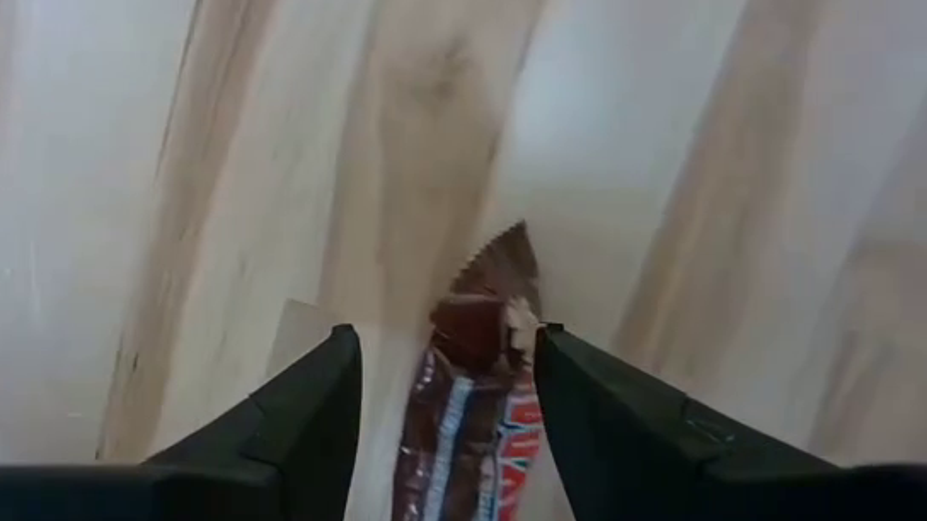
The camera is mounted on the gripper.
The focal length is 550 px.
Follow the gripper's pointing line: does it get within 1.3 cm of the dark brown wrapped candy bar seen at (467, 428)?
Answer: Nope
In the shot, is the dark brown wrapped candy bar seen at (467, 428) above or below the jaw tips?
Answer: Below
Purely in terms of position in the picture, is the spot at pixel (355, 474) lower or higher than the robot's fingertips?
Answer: Lower
